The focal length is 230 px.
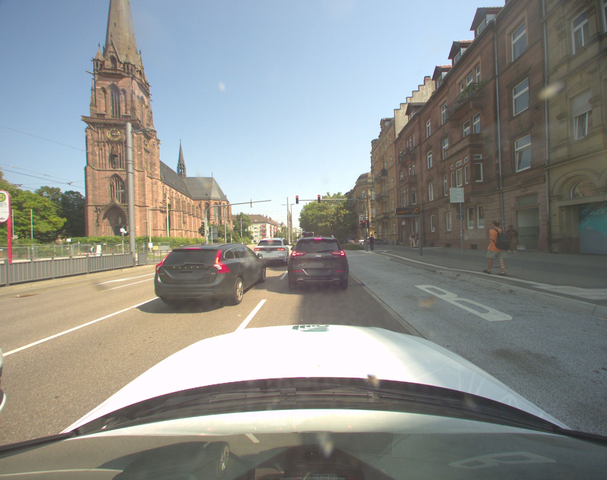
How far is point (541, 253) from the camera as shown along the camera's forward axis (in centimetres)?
1282

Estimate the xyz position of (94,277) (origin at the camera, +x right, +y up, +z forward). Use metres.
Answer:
(-10.37, -1.86, 11.06)

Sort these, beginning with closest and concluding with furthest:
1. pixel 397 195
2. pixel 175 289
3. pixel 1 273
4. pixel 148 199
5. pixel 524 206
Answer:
pixel 175 289 → pixel 1 273 → pixel 524 206 → pixel 397 195 → pixel 148 199

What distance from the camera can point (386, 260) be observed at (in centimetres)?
1359

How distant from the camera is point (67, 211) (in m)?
62.8

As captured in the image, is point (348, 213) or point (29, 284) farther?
point (348, 213)

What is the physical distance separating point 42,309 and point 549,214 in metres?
21.5

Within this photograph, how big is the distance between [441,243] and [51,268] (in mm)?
28285

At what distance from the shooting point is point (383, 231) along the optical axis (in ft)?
140

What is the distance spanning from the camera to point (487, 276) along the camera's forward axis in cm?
683

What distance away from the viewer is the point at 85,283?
33.5ft

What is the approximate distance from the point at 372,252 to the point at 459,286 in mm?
14635

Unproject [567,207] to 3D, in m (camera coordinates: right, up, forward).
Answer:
(13.95, 1.67, 12.19)

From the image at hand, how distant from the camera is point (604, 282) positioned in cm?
579

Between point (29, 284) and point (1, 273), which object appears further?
point (29, 284)

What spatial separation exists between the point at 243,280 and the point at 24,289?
916 centimetres

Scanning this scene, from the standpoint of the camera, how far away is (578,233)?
1207 cm

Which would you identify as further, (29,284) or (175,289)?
(29,284)

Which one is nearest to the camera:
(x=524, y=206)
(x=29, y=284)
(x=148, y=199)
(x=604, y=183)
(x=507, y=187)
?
(x=29, y=284)

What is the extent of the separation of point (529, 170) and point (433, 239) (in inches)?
481

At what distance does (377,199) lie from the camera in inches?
1643

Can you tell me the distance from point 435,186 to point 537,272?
748 inches

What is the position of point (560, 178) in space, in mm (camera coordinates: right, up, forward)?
(13477, 3158, 12083)
